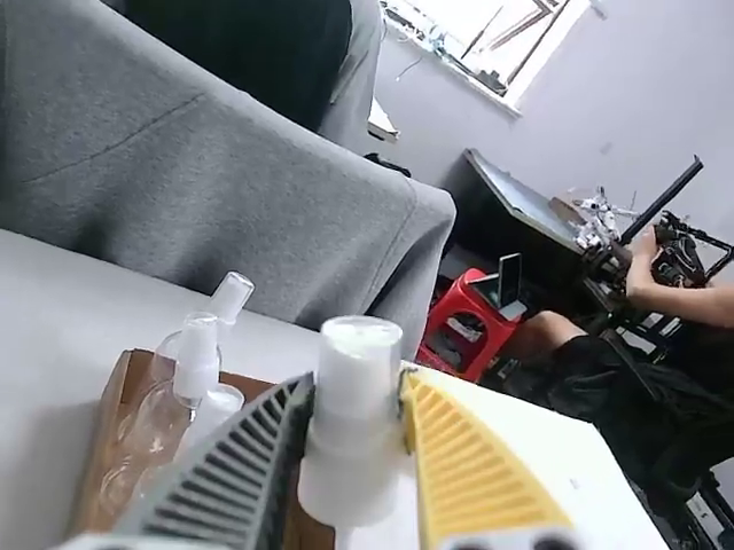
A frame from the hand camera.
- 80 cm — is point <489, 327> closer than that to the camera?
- no
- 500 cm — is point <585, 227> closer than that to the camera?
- yes
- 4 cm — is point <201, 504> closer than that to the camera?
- no
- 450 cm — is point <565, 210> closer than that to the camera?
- yes
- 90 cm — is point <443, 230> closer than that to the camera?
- yes
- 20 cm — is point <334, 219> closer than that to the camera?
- no
